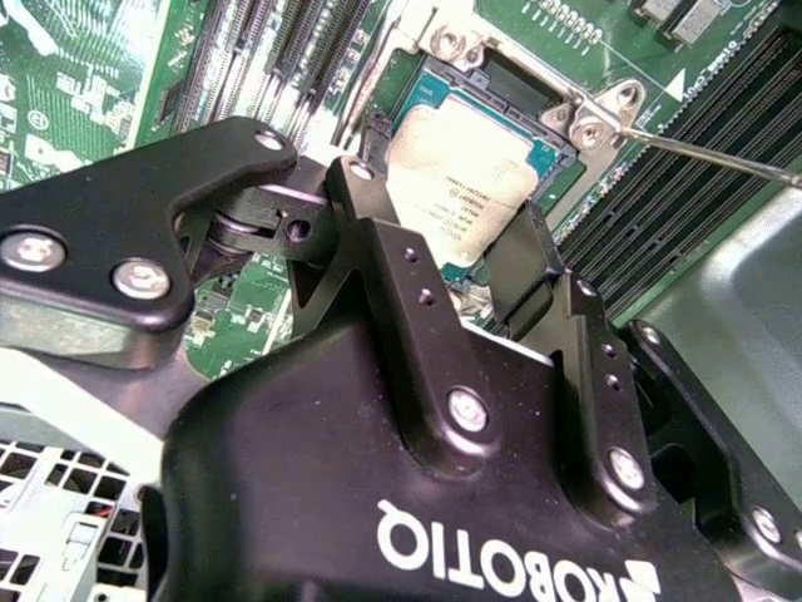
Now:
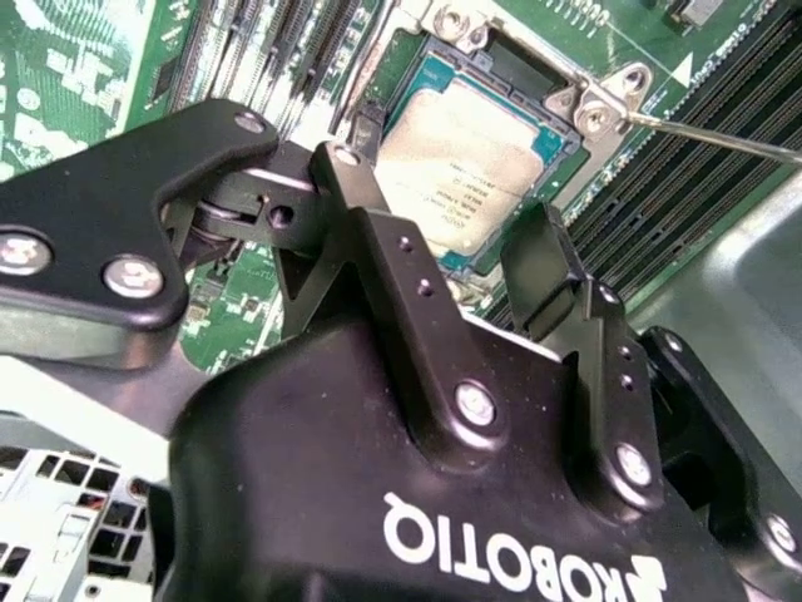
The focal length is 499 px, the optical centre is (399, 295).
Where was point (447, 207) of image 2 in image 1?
[445, 219]
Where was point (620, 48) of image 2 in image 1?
[614, 65]
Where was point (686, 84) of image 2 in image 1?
[679, 99]
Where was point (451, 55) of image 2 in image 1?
[448, 74]
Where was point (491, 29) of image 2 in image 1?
[487, 48]
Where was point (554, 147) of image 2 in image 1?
[549, 160]
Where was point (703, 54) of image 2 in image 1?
[695, 70]
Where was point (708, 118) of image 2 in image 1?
[701, 132]
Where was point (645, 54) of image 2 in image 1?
[639, 71]
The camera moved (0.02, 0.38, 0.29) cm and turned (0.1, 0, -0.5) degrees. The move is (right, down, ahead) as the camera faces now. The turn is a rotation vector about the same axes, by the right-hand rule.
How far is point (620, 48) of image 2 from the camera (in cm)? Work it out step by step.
Same point in image 1: (614, 65)
Lens distortion: small
Without the rotation = (614, 65) rotated by (-0.1, 0, 0.5) degrees = (616, 68)
Parallax in y = 68 - 48 = 20 px
Pixels from centre = 68 - 295 = -227 px
Depth = (focal length × move down - pixels from centre × move ahead) / parallax = (499 × 0.38 - (-227) × 0.29) / 20 = (189.62 - (-65.83)) / 20 = 255.45 / 20 = 12.8 cm
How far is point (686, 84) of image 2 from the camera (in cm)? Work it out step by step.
Same point in image 1: (679, 99)
Lens distortion: small
Without the rotation = (679, 99) rotated by (-0.1, 0, 0.5) degrees = (681, 102)
Parallax in y = 102 - 84 = 18 px
Pixels from centre = 102 - 295 = -193 px
Depth = (focal length × move down - pixels from centre × move ahead) / parallax = (499 × 0.38 - (-193) × 0.29) / 18 = (189.62 - (-55.97)) / 18 = 245.59 / 18 = 13.6 cm
